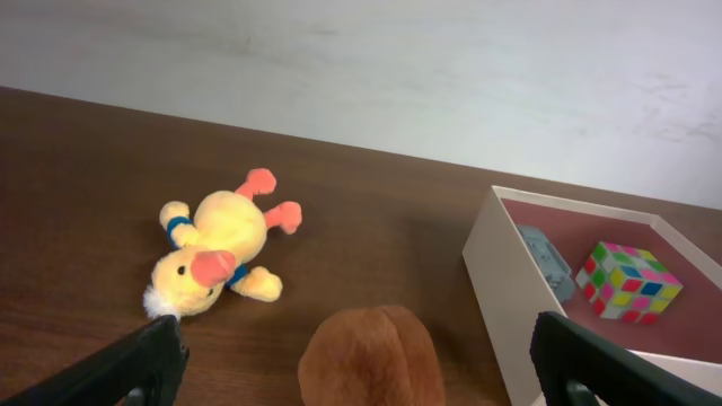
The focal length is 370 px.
Q1. Suppose a robot labels objects in order along a horizontal pass, and the cube at (630, 288) gets a later label than the brown plush. Did it start at the right or left?
A1. left

Q2. Applying a synthetic depth-of-field filter focused right near the lens, which would lose less detail, the cube at (630, 288) or the brown plush?
A2. the brown plush

Q3. If a radar at the camera scanned the scene, which of the cube at (630, 288) or the brown plush would give the shorter echo delay?
A3. the brown plush

Q4. Would you disagree or agree that, from the camera's view, the cube at (630, 288) is not on the gripper's right?
A4. disagree

